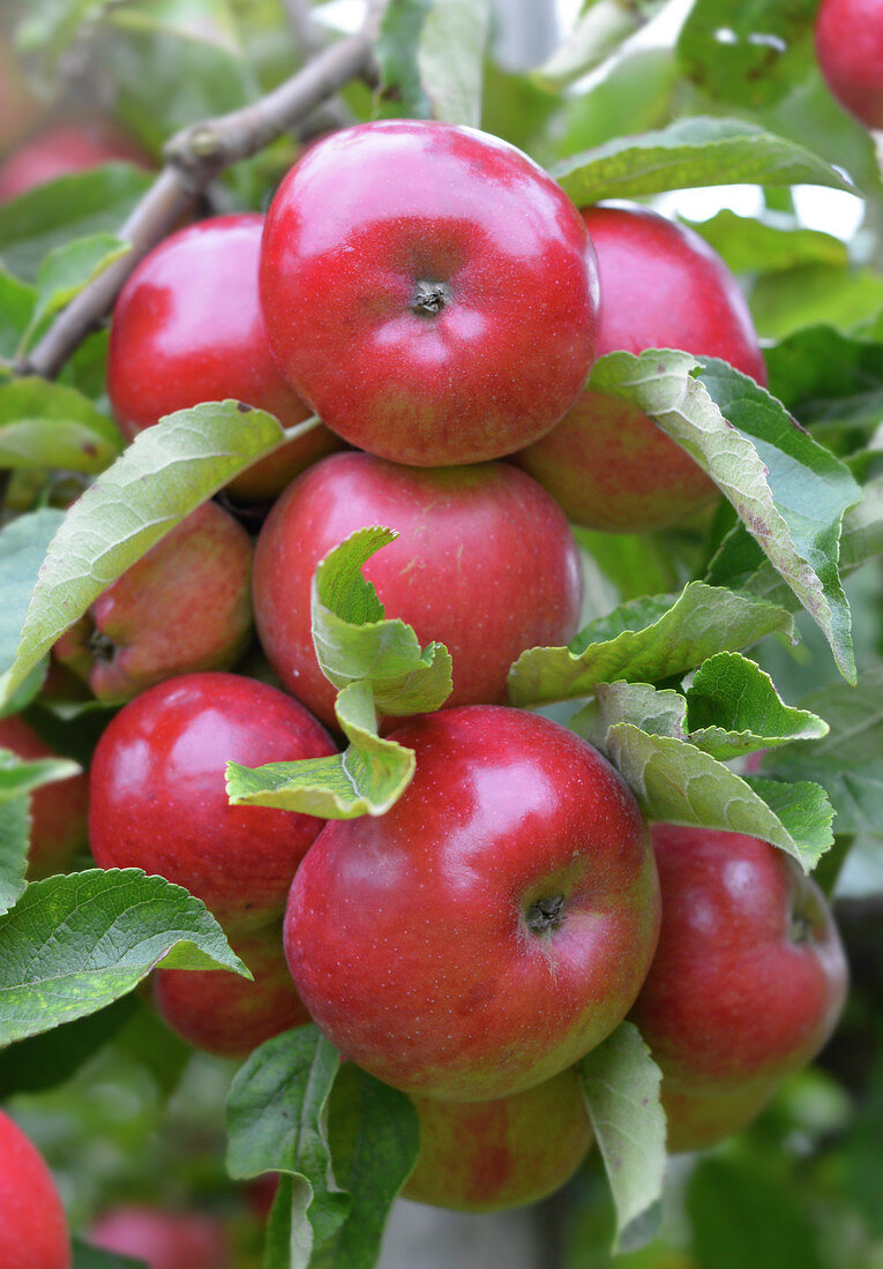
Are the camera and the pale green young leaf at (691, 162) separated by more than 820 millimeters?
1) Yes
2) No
2

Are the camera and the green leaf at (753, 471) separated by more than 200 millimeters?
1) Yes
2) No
1

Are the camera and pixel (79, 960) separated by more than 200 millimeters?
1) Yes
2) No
1

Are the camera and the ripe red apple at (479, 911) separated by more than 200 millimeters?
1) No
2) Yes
2

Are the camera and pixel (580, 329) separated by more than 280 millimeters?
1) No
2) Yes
2

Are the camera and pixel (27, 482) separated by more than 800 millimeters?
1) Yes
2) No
2

